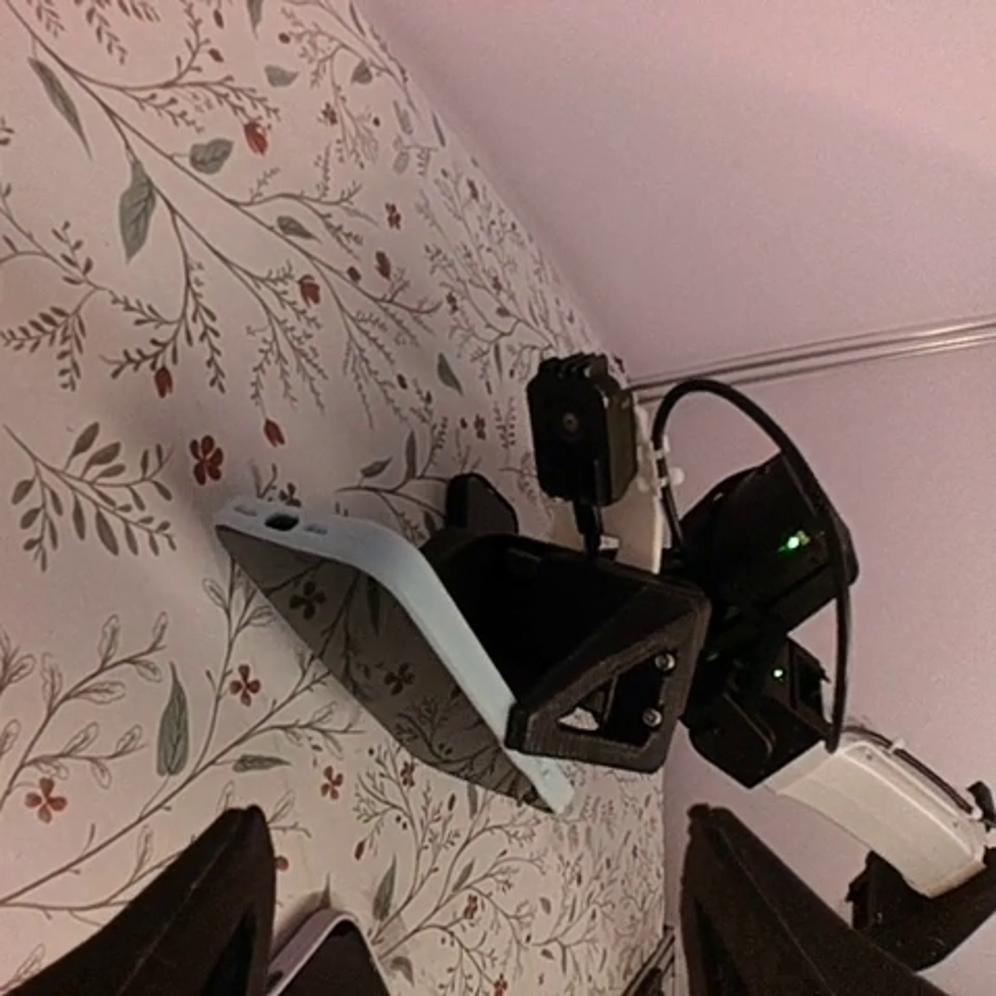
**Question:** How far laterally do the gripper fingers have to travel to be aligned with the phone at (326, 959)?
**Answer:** left: 55 mm

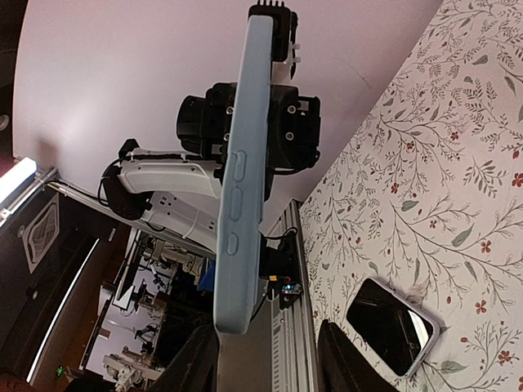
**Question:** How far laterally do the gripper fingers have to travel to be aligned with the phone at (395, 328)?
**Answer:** right: 153 mm

